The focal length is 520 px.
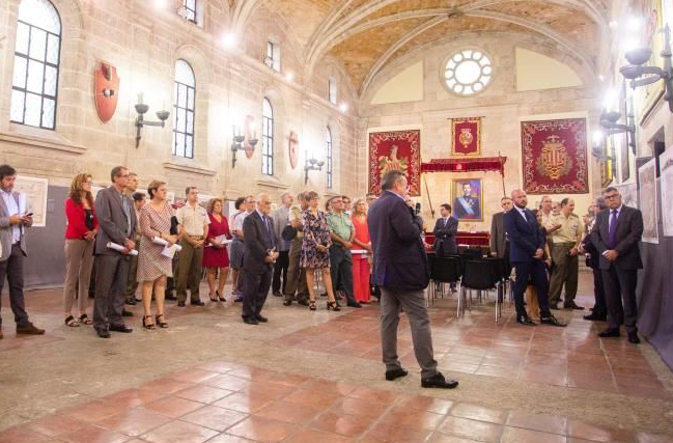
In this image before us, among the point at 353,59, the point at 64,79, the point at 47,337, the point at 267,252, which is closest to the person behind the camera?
the point at 47,337

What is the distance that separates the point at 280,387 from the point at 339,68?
17.6m

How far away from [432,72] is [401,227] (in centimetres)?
1753

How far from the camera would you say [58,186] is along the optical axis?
8.34 meters

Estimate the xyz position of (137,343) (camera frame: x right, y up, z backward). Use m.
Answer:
(-1.82, -1.11, -4.65)

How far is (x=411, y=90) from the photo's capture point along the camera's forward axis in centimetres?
2043

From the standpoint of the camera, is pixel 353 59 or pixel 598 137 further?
pixel 353 59

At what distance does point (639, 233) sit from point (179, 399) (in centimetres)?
474

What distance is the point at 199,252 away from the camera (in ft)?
23.8

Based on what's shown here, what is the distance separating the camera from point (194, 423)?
2.88m

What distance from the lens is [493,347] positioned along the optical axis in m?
5.12

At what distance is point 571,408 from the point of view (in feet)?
11.4

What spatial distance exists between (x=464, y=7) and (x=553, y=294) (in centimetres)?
1280

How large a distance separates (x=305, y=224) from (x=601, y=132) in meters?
12.1

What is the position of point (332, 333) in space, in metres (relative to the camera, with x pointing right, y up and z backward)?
(-0.06, -1.16, -5.50)

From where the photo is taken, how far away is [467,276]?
699 cm

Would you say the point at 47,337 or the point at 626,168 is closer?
the point at 47,337

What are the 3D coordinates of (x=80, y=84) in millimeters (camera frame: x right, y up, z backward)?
(-4603, 2453, -8721)

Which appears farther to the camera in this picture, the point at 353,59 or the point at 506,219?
the point at 353,59

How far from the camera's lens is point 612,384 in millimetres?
4064

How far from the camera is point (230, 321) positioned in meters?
5.95

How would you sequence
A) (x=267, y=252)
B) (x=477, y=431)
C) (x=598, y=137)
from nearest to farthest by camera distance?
(x=477, y=431)
(x=267, y=252)
(x=598, y=137)

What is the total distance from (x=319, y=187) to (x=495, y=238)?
10133 millimetres
